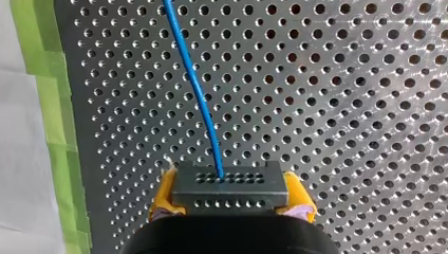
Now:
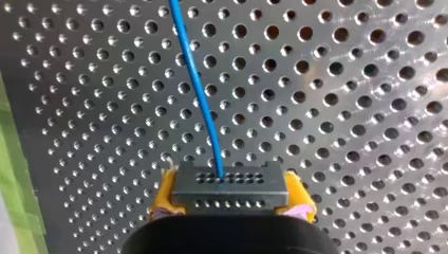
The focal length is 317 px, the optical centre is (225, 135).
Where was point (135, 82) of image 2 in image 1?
[173, 130]
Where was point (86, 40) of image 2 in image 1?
[141, 104]
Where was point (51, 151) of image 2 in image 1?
[105, 181]
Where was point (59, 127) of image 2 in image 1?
[115, 163]
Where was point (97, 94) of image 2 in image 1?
[146, 139]
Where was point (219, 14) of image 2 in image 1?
[233, 88]
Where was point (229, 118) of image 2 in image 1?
[240, 154]
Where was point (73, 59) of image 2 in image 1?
[130, 116]
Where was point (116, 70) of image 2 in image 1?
[161, 123]
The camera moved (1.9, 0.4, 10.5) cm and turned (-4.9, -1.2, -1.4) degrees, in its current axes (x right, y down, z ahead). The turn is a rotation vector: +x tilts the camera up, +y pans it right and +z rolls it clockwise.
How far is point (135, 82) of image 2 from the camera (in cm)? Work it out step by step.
In image 1: (173, 130)
Lens distortion: small
Without the rotation = (173, 130) rotated by (4.9, 1.2, 1.4) degrees = (180, 102)
Disparity in x = 180 − 135 = 45 px
Pixels from centre = 180 − 225 = -45 px
Depth = (focal length × move right − pixels from centre × move ahead) ÷ disparity = (317 × 1.9 − (-45) × 10.5) ÷ 45 = (602.3 − (-472.5)) ÷ 45 = 1074.8 ÷ 45 = 23.9 cm
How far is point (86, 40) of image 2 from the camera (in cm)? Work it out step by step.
In image 1: (141, 104)
Lens distortion: small
Without the rotation = (141, 104) rotated by (4.9, 1.2, 1.4) degrees = (148, 75)
Disparity in x = 148 − 86 = 62 px
Pixels from centre = 148 − 225 = -77 px
Depth = (focal length × move right − pixels from centre × move ahead) ÷ disparity = (317 × 1.9 − (-77) × 10.5) ÷ 62 = (602.3 − (-808.5)) ÷ 62 = 1410.8 ÷ 62 = 22.8 cm
